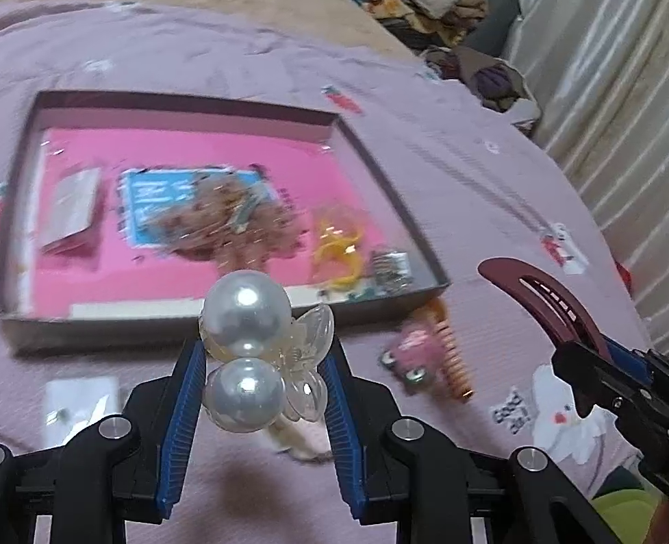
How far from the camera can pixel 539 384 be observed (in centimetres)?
34.8

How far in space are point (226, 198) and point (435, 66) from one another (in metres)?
1.622

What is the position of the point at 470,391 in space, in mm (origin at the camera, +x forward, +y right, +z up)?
(298, 104, -89)

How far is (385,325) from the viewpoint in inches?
12.38

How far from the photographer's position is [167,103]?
1.103 ft

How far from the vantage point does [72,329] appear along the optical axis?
0.588 feet

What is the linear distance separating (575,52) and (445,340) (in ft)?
5.860

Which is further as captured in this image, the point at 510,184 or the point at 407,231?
the point at 510,184

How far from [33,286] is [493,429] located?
339 mm

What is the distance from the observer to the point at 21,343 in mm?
174

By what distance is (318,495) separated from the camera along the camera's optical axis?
214 millimetres

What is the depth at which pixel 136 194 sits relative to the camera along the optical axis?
288mm

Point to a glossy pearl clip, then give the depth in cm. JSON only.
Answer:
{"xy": [246, 353], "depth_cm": 10.6}

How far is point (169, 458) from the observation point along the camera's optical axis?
7.0 cm

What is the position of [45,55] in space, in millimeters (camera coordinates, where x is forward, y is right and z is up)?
(338, -310, 241)

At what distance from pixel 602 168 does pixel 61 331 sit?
178.5 cm

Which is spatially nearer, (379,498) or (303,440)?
(379,498)

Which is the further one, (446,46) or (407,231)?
(446,46)
